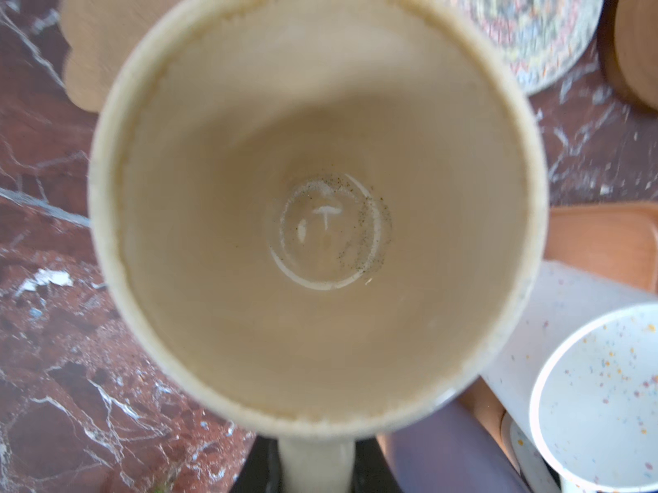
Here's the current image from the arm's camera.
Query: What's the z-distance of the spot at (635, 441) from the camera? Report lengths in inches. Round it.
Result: 6 inches
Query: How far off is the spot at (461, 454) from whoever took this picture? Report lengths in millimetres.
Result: 173 millimetres
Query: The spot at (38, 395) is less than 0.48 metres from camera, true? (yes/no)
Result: yes
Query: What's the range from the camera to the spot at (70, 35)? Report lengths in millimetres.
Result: 184 millimetres
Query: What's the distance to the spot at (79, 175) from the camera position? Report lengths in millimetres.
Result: 208 millimetres
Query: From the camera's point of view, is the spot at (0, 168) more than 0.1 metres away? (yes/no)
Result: yes
